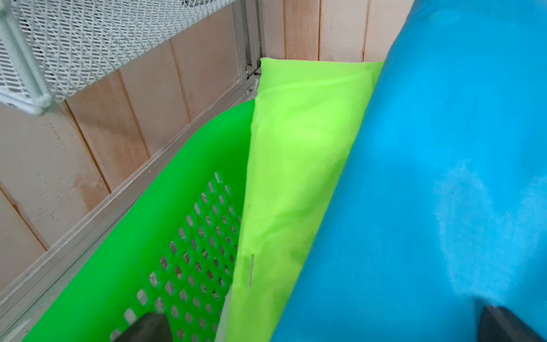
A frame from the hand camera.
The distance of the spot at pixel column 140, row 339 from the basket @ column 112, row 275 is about 4.7 centimetres.
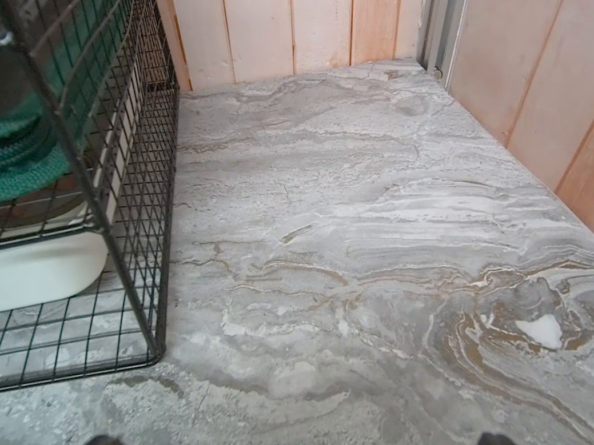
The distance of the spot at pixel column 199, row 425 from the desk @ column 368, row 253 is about 13.5 centimetres.
